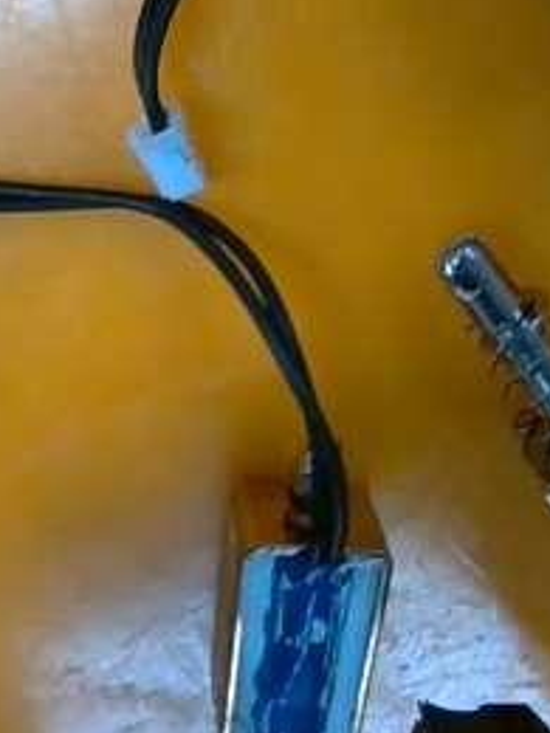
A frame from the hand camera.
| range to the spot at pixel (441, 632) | 5 inches |
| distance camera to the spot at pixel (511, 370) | 5 inches |
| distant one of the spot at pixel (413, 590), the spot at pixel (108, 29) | The spot at pixel (413, 590) |
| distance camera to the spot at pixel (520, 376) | 5 inches |
